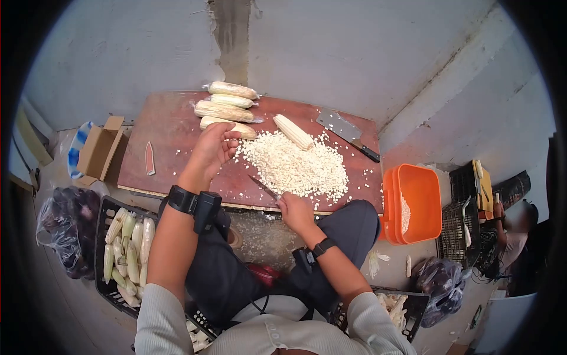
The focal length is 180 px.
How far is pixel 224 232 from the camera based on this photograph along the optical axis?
1.381 feet

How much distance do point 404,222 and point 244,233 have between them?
2.587 ft

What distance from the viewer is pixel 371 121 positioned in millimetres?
695

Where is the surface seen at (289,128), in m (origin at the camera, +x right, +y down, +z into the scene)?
(0.017, -0.158, 0.552)

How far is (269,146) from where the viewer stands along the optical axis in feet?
1.828

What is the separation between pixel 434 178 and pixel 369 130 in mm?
410

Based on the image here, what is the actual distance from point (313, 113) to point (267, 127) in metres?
0.186

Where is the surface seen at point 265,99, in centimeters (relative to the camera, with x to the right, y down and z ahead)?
(-6.7, -28.8, 61.4)

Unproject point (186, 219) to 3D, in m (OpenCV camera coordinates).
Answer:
(-0.149, 0.063, 0.245)

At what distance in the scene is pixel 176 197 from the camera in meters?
0.247

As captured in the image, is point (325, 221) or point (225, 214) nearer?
point (225, 214)

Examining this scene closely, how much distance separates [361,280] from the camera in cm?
33.5

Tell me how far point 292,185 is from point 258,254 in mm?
385

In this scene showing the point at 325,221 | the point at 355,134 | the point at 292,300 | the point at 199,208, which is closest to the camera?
the point at 199,208

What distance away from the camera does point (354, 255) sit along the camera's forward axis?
0.431 m

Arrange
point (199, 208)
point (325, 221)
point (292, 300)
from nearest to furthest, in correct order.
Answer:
1. point (199, 208)
2. point (292, 300)
3. point (325, 221)

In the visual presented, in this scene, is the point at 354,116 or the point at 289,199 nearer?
the point at 289,199

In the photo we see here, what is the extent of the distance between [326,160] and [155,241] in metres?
0.530

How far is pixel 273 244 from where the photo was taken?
754 millimetres

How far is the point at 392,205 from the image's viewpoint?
564mm

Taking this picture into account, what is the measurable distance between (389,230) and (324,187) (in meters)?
0.309

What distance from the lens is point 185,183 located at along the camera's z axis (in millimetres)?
255
